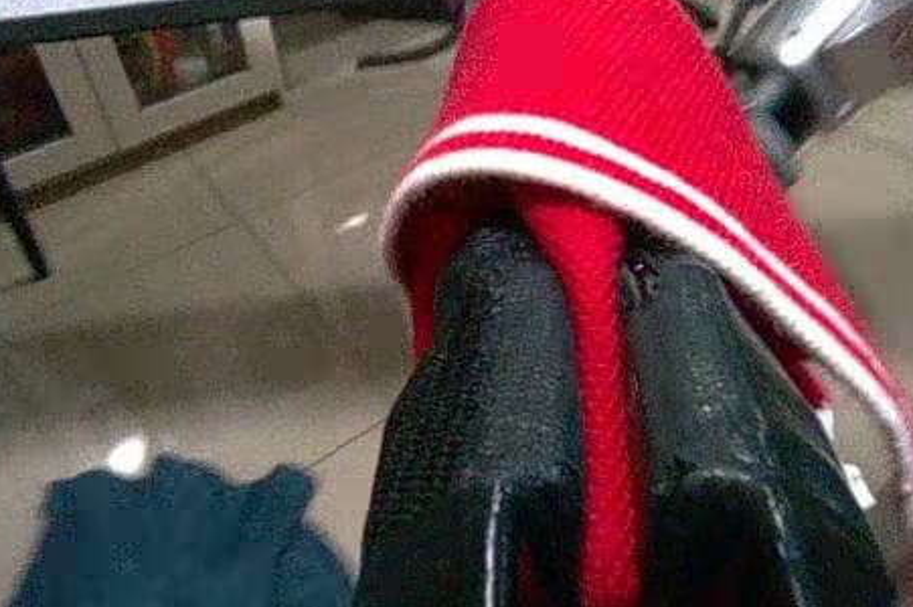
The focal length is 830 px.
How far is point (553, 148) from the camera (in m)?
0.08
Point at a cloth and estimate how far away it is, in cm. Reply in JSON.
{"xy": [177, 569], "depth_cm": 90.1}
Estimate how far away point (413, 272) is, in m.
0.10
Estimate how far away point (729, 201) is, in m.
0.08
